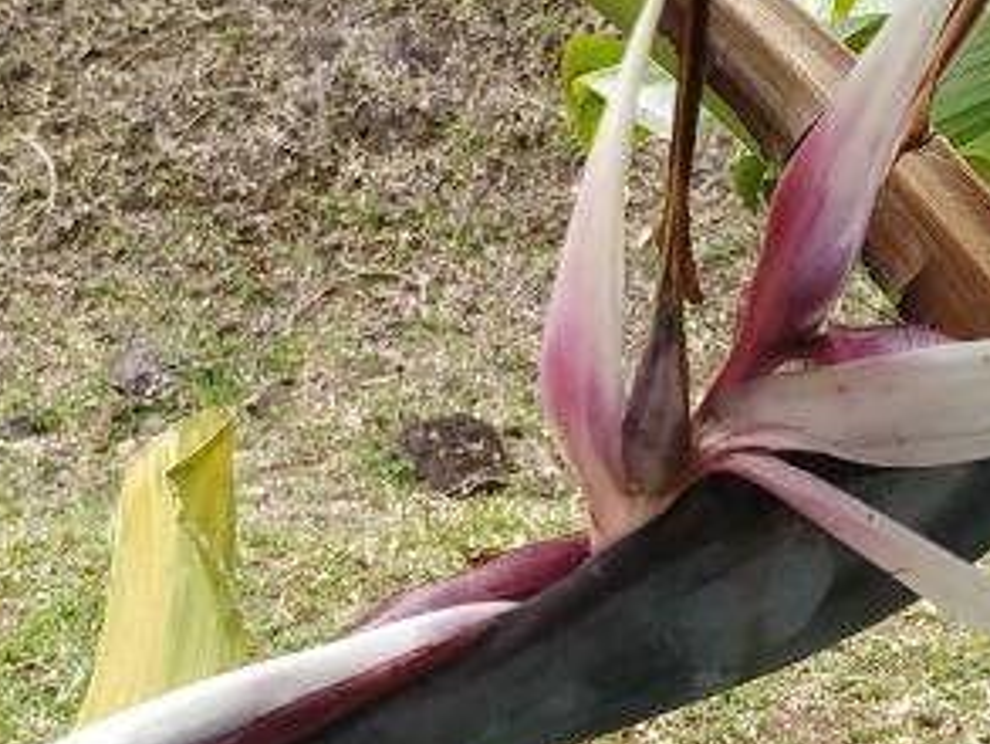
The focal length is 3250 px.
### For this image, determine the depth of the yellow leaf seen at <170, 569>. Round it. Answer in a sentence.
I'd estimate 94cm.

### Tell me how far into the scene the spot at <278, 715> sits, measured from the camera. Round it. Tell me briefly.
Maybe 49cm.

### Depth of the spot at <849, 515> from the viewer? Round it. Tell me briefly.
Roughly 48cm from the viewpoint.

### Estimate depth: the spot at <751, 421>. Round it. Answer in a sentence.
I'd say 49cm.

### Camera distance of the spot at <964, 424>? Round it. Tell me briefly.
Estimated at 48cm.

